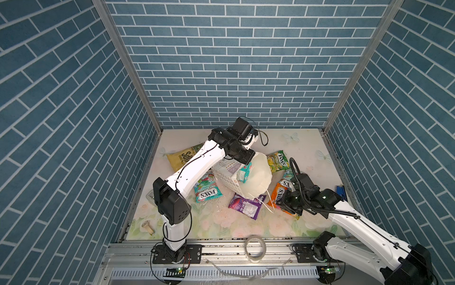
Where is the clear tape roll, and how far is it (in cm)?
(254, 258), 70.8 cm
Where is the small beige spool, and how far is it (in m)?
(146, 224), 0.812 m
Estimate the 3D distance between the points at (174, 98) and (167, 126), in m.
0.257
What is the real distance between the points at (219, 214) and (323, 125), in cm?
94.6
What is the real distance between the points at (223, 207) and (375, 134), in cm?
81.8
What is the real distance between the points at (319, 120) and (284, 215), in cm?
72.3
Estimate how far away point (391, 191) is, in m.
0.747
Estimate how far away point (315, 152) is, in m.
1.121
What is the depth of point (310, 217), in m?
0.860
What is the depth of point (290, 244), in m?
0.794
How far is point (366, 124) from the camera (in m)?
0.887
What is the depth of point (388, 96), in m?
0.757
